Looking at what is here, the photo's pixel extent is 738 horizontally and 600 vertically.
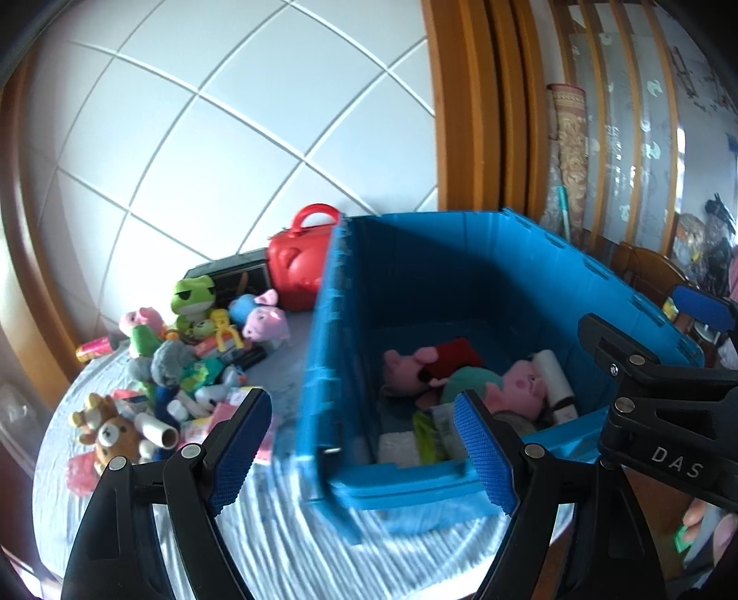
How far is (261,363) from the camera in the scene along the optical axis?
66.0 cm

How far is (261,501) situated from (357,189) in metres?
0.87

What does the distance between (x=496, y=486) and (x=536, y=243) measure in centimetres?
53.0

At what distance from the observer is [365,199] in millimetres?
883

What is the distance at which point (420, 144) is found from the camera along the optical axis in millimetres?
833

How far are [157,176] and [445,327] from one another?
95.8 cm

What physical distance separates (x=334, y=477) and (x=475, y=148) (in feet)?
3.21

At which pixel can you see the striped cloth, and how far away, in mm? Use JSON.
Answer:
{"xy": [286, 545], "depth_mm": 305}

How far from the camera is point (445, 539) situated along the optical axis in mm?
300

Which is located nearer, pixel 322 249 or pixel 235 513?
pixel 235 513

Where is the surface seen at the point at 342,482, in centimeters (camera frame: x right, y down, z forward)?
(-1.1, 8.8, 13.2)

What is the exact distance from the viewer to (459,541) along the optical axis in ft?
0.96

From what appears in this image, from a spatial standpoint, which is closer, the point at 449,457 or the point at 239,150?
the point at 449,457

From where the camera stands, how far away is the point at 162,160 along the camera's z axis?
0.60 m

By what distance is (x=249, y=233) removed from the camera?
820 millimetres

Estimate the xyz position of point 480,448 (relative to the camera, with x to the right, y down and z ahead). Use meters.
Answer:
(0.041, 0.046, 0.086)

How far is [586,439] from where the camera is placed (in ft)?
0.43
